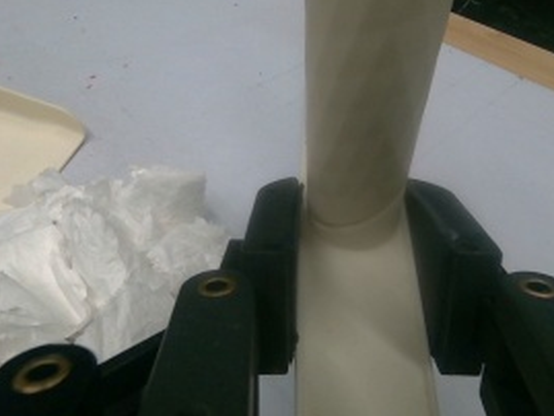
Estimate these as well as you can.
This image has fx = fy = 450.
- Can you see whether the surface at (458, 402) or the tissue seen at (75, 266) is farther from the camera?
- The tissue seen at (75, 266) is the more distant one.
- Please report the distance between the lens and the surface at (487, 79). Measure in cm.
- About 31.3 cm.
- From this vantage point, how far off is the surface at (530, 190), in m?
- The depth is 0.237 m.
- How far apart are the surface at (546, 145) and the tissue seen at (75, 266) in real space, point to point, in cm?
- They're about 26.9 cm apart.
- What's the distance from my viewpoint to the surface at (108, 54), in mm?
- 332 mm.
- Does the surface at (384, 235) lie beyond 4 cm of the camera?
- Yep.
